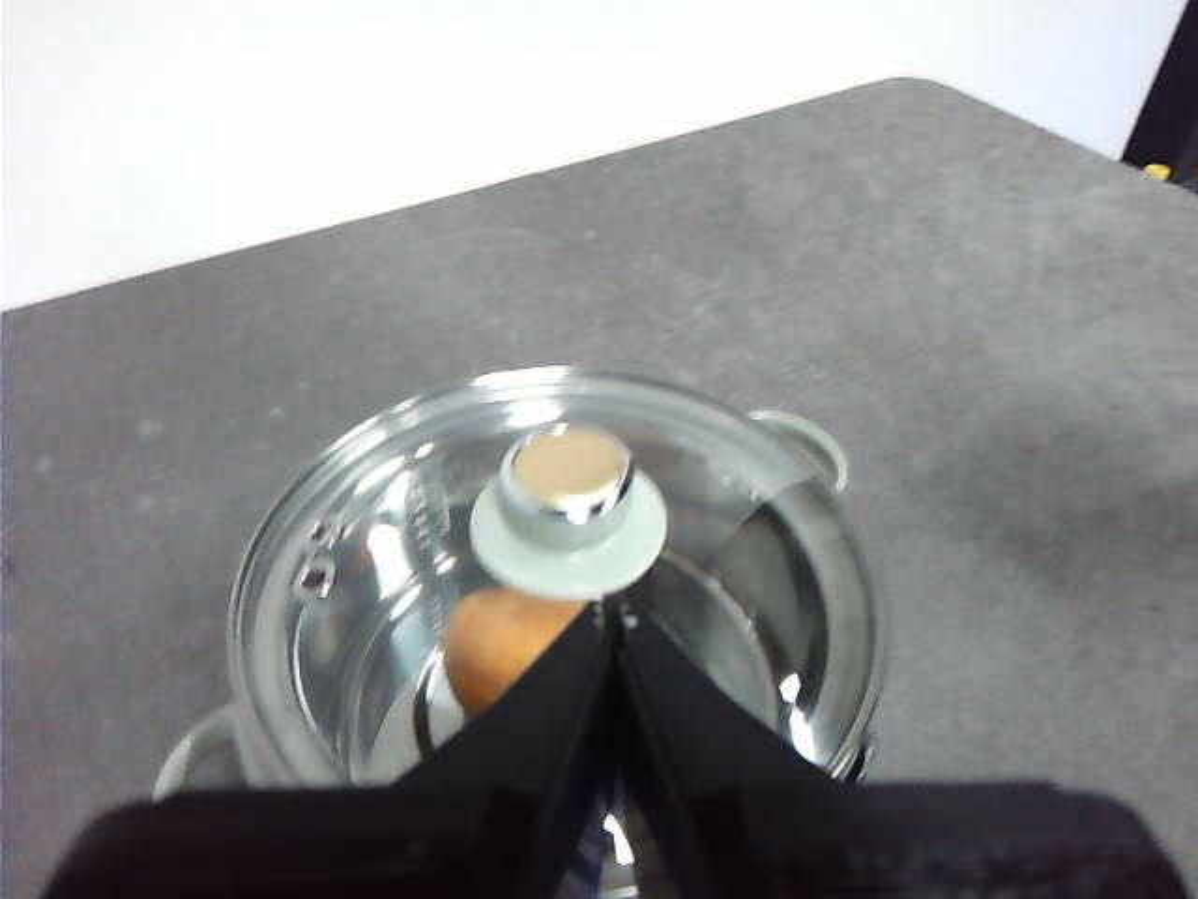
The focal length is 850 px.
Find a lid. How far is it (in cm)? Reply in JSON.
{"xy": [551, 482], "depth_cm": 28.5}
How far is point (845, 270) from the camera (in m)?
0.733
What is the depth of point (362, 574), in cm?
36.2
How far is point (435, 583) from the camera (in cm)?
40.0
